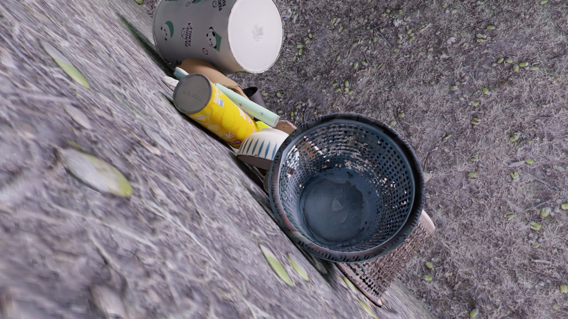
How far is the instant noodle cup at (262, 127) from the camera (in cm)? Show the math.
Edge pixels: (260, 121), (267, 171)
Real span across the view ~ 12.0 cm
Apparent span = sqrt((267 - 260)**2 + (171 - 121)**2) = 50 px
Focal length ~ 410 px
Depth = focal length * real span / apparent span = 410 * 12.0 / 50 = 98.4 cm
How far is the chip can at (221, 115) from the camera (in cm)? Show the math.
Edge pixels: (178, 82), (243, 140)
Real span across the view ~ 15.7 cm
Apparent span = sqrt((243 - 178)**2 + (140 - 82)**2) = 87 px
Depth = focal length * real span / apparent span = 410 * 15.7 / 87 = 74.0 cm
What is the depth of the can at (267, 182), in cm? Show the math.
Edge pixels: (267, 194), (292, 172)
Real span across the view ~ 6.5 cm
Apparent span = sqrt((292 - 267)**2 + (194 - 172)**2) = 33 px
Depth = focal length * real span / apparent span = 410 * 6.5 / 33 = 80.8 cm
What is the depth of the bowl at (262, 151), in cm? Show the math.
Edge pixels: (271, 127), (250, 165)
Real span across the view ~ 8.0 cm
Apparent span = sqrt((271 - 250)**2 + (165 - 127)**2) = 43 px
Depth = focal length * real span / apparent span = 410 * 8.0 / 43 = 76.3 cm
